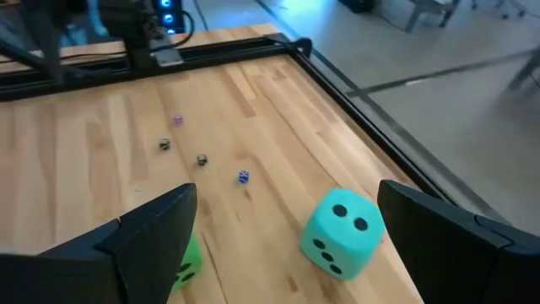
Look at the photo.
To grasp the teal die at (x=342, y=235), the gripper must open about 7.7 centimeters.
